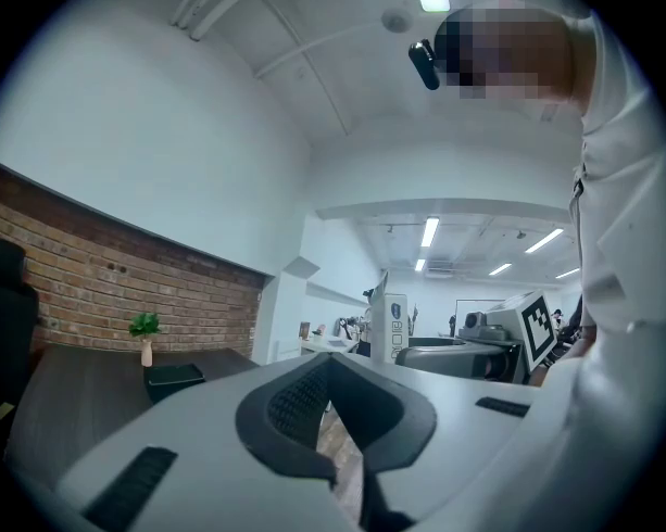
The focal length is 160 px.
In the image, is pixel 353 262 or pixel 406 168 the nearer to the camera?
pixel 406 168

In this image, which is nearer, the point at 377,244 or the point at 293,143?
the point at 293,143

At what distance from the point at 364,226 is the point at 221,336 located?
3.371 meters

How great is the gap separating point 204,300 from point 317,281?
1328 mm

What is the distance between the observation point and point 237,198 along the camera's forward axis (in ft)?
3.379

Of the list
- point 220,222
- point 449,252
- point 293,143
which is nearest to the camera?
point 220,222

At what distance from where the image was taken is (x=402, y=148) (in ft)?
4.549

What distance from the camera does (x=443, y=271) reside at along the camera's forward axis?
5.039 meters

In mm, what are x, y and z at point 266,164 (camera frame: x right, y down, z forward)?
(-576, -902, 1248)

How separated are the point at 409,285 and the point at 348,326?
3331mm

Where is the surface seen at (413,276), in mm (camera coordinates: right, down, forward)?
(2817, 352, 5411)

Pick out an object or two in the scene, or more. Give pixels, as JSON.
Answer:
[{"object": "open box", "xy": [176, 377]}]

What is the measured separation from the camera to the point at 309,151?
183.3cm

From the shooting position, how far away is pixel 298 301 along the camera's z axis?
1.628m

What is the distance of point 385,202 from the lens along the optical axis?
4.376 ft

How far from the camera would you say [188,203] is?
0.721 meters

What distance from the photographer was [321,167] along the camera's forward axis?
173.4 cm

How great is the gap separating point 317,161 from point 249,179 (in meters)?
1.025
